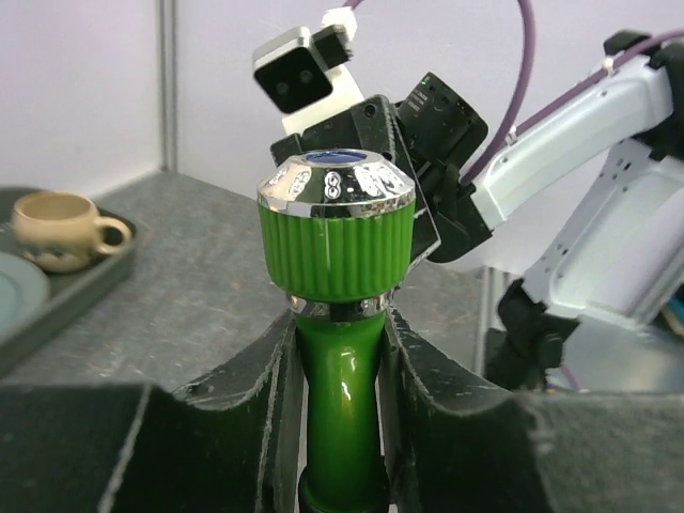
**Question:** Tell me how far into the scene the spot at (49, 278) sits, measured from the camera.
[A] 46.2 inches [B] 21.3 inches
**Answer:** B

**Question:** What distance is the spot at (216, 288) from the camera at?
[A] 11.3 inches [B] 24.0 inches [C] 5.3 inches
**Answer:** B

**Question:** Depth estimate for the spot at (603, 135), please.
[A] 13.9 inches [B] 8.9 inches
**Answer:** A

